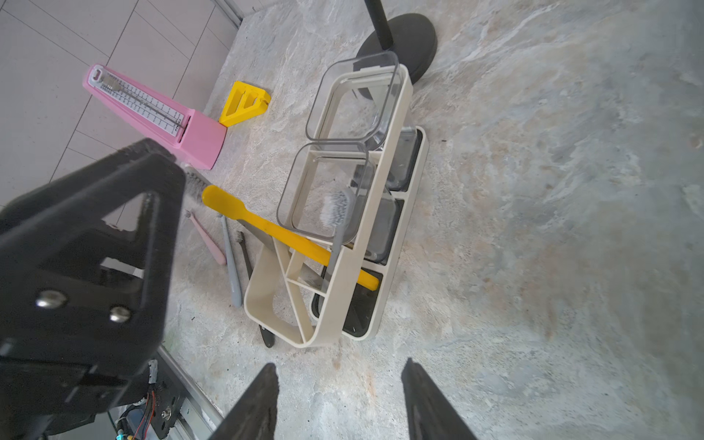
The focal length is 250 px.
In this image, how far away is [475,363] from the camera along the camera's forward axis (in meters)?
0.213

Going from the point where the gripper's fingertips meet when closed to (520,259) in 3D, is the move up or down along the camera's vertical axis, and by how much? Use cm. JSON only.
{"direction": "up", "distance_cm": 2.9}

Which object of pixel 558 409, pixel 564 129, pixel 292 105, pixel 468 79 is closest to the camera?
pixel 558 409

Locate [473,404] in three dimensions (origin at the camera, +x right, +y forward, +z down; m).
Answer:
(0.111, 0.206, 0.134)

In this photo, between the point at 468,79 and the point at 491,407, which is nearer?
the point at 491,407

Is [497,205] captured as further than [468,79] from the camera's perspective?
No

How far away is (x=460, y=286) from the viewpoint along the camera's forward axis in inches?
9.23

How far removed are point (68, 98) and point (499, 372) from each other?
2.677 feet

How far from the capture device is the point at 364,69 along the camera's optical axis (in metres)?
0.226

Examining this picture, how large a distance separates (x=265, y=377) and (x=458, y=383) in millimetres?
199

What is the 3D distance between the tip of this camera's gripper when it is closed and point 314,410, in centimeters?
22.4

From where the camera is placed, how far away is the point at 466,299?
228mm

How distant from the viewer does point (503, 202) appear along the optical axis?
23.4 cm

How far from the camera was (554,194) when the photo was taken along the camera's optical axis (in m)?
0.216

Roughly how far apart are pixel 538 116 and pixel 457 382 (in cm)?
24.6

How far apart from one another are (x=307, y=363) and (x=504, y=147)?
305mm

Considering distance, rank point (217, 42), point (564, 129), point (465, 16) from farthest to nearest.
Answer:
point (217, 42), point (465, 16), point (564, 129)

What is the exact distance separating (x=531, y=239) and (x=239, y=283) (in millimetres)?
376

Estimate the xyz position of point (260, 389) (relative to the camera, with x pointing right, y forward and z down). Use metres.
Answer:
(-0.025, 0.078, 0.046)

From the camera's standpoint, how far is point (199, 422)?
35.0cm

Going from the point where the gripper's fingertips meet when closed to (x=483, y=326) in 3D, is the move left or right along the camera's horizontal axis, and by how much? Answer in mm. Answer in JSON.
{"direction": "right", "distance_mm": 125}

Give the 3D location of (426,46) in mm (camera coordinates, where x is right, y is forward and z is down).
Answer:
(109, 313, -222)

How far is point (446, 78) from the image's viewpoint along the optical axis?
0.992 ft

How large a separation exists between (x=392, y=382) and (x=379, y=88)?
0.876 ft

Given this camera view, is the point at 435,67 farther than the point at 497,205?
Yes

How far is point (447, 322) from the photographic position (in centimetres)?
23.2

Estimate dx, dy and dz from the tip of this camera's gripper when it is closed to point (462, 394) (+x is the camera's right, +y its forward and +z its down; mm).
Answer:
(104, 116, 78)
